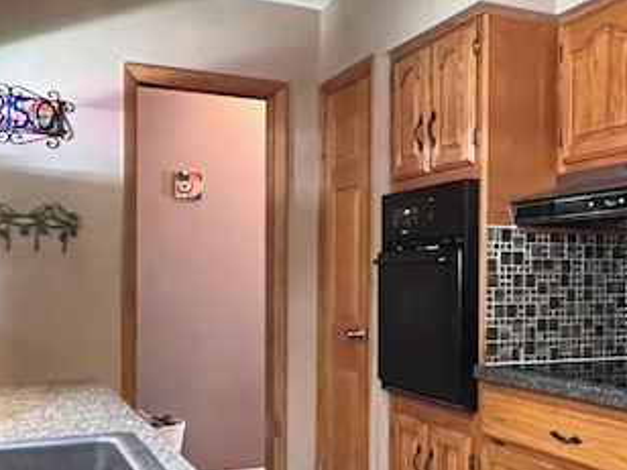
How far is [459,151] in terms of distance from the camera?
2623 mm

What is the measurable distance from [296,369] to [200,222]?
1.34 metres

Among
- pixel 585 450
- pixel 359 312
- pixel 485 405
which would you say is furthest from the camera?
pixel 359 312

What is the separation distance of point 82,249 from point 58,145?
0.43m

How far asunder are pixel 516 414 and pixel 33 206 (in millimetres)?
2105

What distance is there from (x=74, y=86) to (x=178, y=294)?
1541 millimetres

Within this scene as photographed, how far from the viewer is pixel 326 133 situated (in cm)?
364

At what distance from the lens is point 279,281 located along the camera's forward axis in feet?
11.7

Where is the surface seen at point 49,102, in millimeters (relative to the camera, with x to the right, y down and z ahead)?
(-1006, -501, 3078)

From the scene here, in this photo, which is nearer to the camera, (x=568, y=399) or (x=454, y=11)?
(x=568, y=399)

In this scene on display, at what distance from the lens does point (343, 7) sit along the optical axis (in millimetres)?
3526

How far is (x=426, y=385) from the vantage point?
8.73 feet

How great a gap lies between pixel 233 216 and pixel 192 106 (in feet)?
2.20

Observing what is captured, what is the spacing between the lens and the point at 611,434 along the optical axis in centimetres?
187

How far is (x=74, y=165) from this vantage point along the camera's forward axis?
130 inches

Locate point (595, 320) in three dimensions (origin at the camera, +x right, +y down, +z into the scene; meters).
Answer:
(1.01, 0.31, 2.67)

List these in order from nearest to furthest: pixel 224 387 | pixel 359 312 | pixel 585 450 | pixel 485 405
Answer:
pixel 585 450
pixel 485 405
pixel 359 312
pixel 224 387

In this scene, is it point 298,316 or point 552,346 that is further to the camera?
point 298,316

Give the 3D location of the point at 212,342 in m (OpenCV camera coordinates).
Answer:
(-0.59, 0.65, 4.56)

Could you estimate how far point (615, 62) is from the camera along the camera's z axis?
237 centimetres

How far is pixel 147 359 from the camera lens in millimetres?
4426

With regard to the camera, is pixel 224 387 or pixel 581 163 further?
pixel 224 387

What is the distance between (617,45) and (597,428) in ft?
3.93
